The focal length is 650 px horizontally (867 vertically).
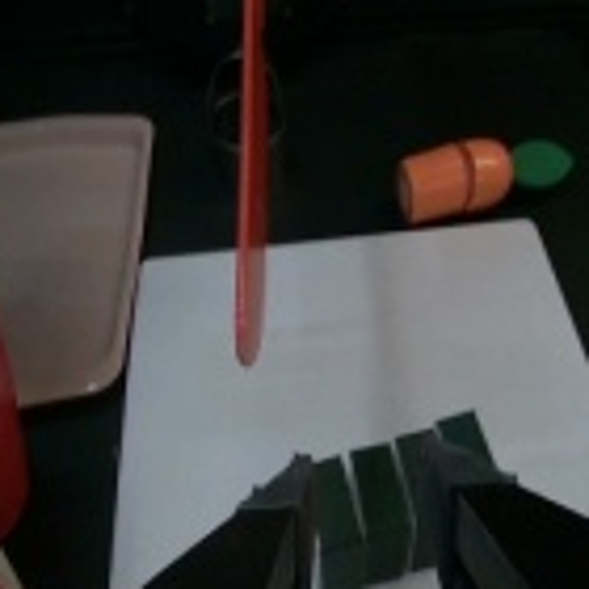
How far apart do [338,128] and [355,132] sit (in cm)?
1.5

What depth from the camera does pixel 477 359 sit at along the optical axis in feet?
1.270

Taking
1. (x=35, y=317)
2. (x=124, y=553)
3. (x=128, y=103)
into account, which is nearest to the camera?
(x=124, y=553)

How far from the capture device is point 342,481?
1.016ft

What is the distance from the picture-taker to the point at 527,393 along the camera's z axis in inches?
14.51

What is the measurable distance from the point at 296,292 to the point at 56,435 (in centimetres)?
15.9

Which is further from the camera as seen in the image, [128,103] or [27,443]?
[128,103]

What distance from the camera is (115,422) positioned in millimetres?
380

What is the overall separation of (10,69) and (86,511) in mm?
408

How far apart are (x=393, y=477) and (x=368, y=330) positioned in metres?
0.111

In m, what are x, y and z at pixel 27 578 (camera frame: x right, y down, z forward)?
(-0.131, 0.105, 0.324)

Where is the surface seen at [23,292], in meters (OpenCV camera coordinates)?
(-0.178, 0.000, 0.447)

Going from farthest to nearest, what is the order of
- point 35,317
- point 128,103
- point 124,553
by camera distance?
1. point 128,103
2. point 35,317
3. point 124,553

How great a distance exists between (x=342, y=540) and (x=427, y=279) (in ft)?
0.593

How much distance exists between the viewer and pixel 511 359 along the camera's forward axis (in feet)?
1.262

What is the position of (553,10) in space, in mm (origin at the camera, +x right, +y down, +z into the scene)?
(254, -209, 631)

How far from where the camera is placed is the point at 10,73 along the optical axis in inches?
24.94

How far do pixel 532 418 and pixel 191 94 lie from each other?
0.369 meters

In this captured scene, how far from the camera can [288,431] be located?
366 mm

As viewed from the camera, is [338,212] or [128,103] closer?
[338,212]

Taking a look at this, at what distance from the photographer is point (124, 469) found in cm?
36.0

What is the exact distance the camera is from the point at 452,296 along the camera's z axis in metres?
0.419
